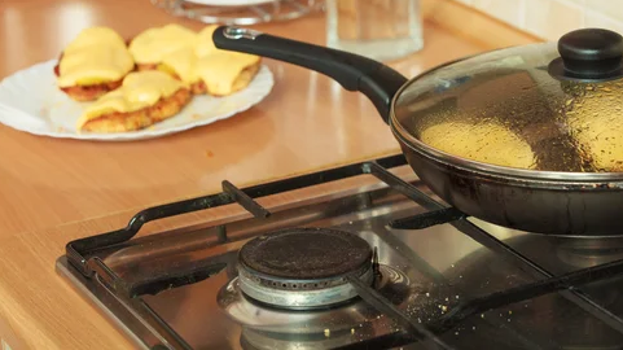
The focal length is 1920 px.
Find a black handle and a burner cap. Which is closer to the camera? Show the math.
Black handle: pixel (319, 62), depth ≈ 130.7 cm
Burner cap: pixel (305, 267), depth ≈ 114.2 cm
Compare the depths: 114.2 < 130.7
Answer: burner cap
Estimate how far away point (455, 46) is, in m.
1.620
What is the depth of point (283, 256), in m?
1.154
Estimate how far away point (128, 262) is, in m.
1.216
